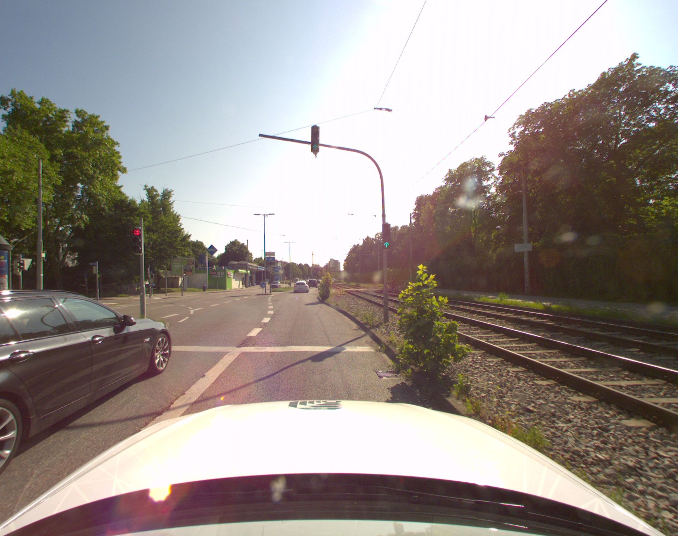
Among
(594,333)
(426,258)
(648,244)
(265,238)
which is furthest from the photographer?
(426,258)

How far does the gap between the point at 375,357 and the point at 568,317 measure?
29.5 ft

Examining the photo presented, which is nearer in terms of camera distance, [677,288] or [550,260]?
[677,288]

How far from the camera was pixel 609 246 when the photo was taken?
655 inches

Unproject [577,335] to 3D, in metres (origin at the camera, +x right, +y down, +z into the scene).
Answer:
(5.91, 1.68, 8.60)

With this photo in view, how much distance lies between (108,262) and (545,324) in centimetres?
5047

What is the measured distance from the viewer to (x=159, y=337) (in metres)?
5.09

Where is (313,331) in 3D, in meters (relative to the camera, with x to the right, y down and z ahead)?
(-0.80, 1.88, 9.45)

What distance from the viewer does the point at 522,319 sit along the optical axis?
1079 centimetres

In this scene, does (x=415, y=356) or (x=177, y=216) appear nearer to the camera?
(x=415, y=356)

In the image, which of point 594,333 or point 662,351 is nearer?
point 662,351

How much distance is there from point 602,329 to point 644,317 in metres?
2.48

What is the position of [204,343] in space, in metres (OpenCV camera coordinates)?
(-3.37, 1.85, 7.61)

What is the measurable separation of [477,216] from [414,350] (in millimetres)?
38536

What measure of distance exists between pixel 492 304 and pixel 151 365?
16134 millimetres

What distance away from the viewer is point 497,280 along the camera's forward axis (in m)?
26.4

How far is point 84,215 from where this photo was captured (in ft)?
129

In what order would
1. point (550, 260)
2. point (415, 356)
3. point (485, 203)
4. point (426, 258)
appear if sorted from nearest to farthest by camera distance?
point (415, 356) → point (550, 260) → point (485, 203) → point (426, 258)

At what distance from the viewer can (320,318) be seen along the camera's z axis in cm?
1276

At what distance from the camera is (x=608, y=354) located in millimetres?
6700

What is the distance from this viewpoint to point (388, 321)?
10697 millimetres

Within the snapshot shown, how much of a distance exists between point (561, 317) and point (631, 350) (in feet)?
18.5

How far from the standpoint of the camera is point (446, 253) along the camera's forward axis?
38623 mm
